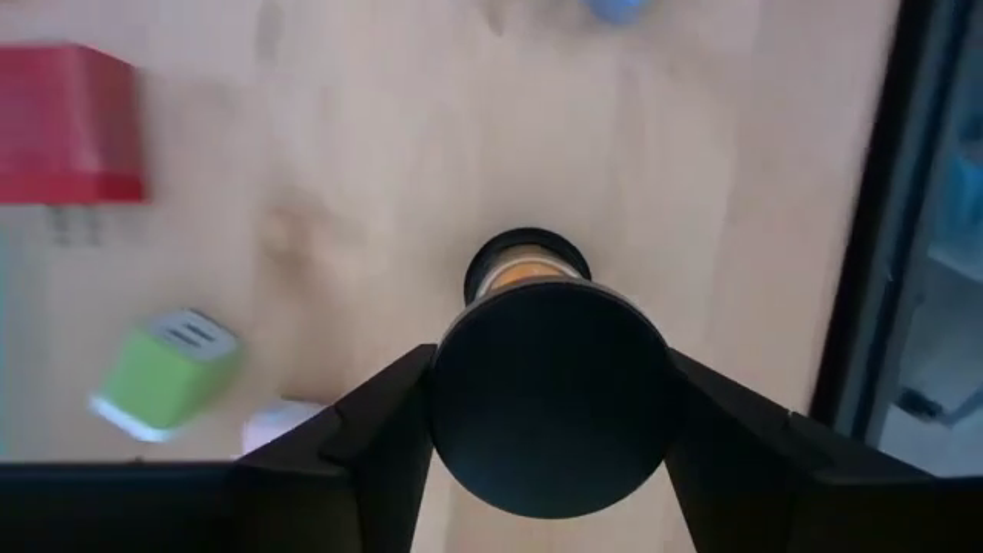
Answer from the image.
How wide do my fingers need to spread to hold the black-capped hourglass? Use a full sentence. -> A grasp on the black-capped hourglass requires a jaw opening of about 4.7 cm.
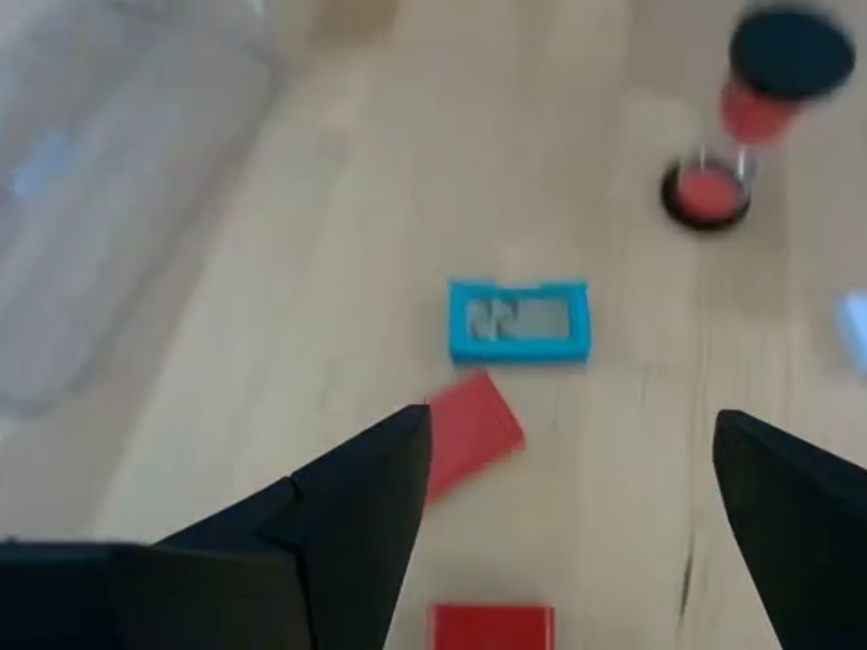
How wide do my fingers need to spread to hold the display? Use a full sentence. -> A grasp on the display requires a jaw opening of about 3.5 cm.
